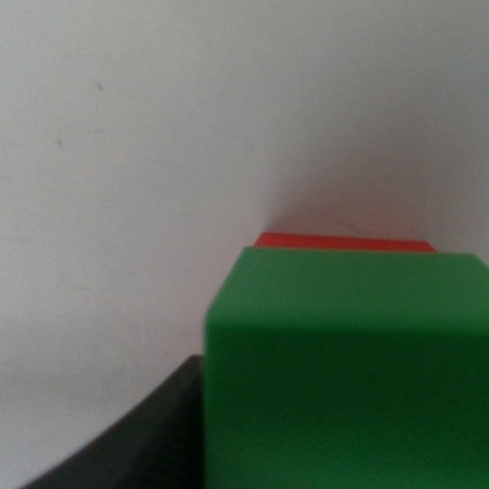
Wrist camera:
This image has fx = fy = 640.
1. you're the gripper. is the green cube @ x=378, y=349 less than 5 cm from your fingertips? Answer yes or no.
Yes.
